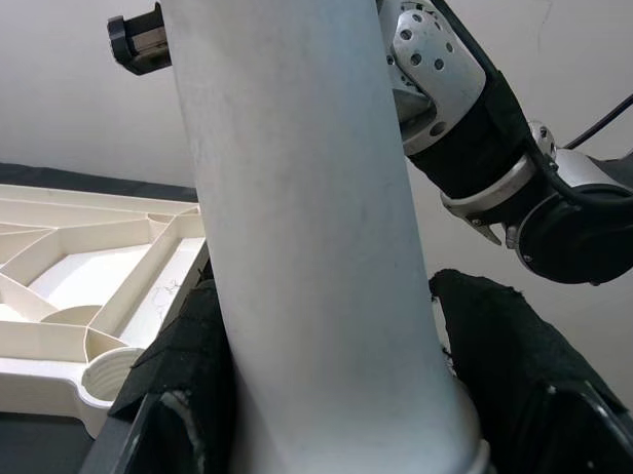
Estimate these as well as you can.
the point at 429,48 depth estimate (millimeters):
200
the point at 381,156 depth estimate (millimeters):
61
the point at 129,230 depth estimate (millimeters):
504
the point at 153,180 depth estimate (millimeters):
791
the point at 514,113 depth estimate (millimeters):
221
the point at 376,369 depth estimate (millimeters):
62
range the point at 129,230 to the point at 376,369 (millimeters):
500
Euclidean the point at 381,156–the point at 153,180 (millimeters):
801
